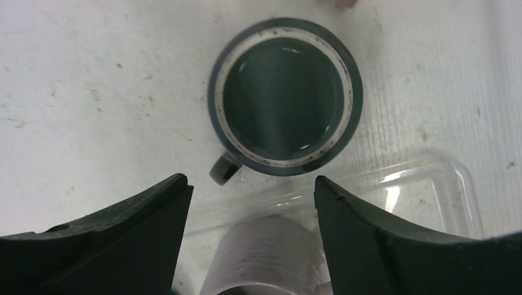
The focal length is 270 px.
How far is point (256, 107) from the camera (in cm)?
13.9
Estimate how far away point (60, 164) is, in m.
0.260
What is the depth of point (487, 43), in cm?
19.6
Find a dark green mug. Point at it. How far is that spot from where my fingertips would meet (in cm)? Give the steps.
Where the fingertips would meet: at (250, 181), depth: about 14.9 cm
Dark green mug: at (285, 85), depth: about 13.6 cm
Forward = object depth - fingertip depth = 13.6 - 14.9 = -1.3 cm
Right of the fingertips: about 1.8 cm
Down from the fingertips: about -5.0 cm
Total distance = sqrt(forward^2 + right^2 + down^2) = sqrt((-1.3)^2 + 1.8^2 + (-5.0)^2) = 5.5 cm
